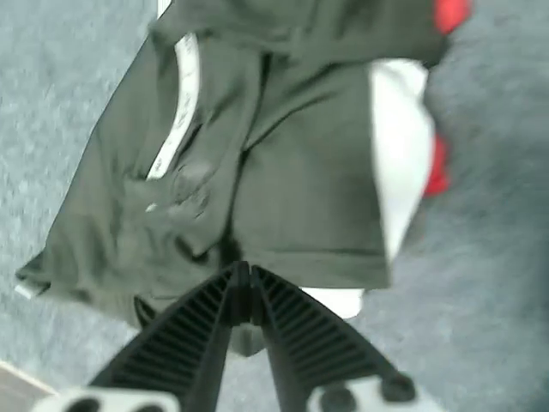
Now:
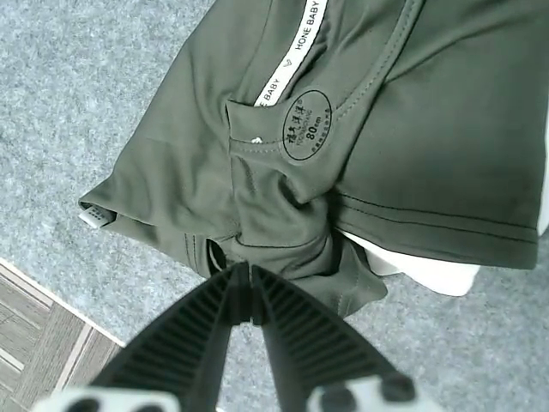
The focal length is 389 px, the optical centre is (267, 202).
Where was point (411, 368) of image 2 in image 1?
hidden
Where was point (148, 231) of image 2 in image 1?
[81, 294]
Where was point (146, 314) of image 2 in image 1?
[90, 372]
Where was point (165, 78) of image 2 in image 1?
[82, 158]
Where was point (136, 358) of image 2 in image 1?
on the gripper
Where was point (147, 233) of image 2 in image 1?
[81, 296]
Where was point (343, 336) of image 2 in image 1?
on the gripper
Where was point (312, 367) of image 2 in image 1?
on the gripper
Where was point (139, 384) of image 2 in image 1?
on the gripper
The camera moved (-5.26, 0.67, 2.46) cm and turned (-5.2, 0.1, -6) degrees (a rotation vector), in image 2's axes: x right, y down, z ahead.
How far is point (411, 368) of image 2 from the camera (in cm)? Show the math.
Match in image 1: hidden, so can't triangulate
Depth by eye: about 24.5 cm
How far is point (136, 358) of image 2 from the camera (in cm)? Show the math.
Match in image 1: it moves with the camera, so can't triangulate
Depth by eye: about 8.8 cm
